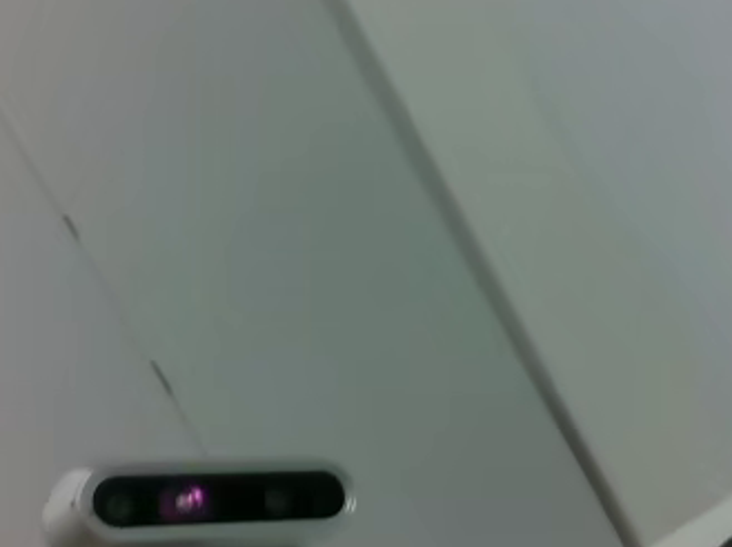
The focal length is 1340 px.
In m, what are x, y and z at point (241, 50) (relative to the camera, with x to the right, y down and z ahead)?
(-0.129, -0.233, 1.423)

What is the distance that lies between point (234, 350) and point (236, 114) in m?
0.252

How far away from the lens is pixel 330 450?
4.848 feet

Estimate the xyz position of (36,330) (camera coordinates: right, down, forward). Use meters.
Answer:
(-0.347, 0.061, 1.439)

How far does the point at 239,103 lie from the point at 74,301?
272mm

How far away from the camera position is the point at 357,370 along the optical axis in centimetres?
147.1

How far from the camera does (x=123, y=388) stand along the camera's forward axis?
1453 millimetres

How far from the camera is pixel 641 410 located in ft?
4.025

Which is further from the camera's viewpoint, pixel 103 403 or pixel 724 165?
pixel 103 403

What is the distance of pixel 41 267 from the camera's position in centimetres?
143.3

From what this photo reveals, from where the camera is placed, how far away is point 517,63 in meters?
1.042

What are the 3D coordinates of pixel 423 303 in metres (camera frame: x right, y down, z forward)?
(0.063, 0.033, 1.469)

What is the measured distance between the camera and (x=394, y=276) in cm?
146.3

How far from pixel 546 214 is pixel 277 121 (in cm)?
38.6

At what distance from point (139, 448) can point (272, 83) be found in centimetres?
41.7

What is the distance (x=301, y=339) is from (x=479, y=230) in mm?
246

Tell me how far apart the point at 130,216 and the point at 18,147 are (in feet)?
0.428

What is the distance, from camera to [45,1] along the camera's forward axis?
1402 mm

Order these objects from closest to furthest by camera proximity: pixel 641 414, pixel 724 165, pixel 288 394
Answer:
pixel 724 165 → pixel 641 414 → pixel 288 394

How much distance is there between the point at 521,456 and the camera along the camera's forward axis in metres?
1.496

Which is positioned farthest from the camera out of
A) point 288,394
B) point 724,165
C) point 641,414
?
point 288,394

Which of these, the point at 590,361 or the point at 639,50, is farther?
the point at 590,361

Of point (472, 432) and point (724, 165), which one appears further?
point (472, 432)
